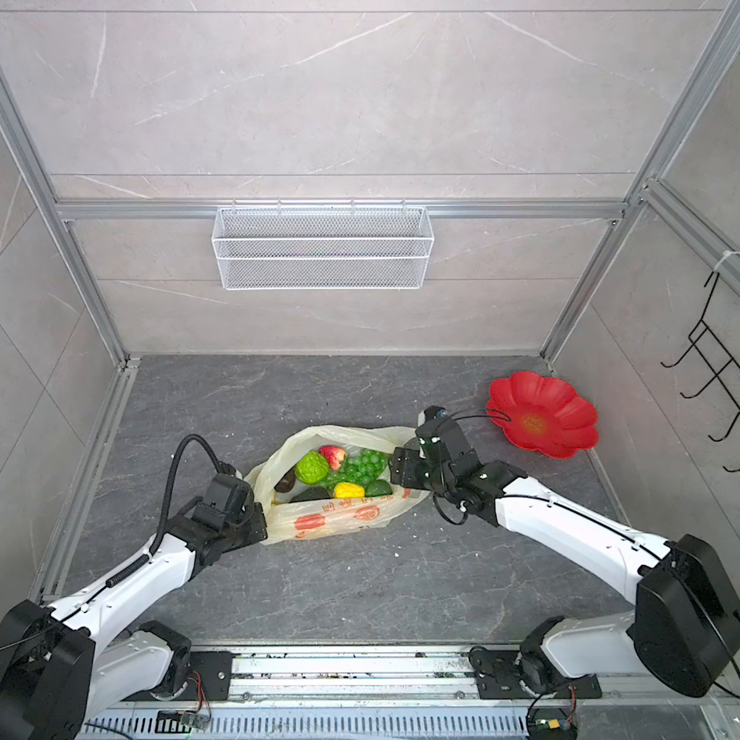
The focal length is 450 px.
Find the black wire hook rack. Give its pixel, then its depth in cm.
(707, 340), 77.4 cm
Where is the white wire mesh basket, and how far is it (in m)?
(268, 254), 0.901 m
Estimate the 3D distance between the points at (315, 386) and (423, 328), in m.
0.337
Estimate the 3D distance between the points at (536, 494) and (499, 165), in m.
0.666
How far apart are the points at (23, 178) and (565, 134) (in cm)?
103.6
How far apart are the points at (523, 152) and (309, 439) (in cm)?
69.9
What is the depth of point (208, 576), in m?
0.860
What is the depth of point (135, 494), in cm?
97.5
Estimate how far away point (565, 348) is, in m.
1.228
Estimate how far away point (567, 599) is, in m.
0.834
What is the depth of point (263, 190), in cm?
91.9
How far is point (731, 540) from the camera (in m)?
0.733
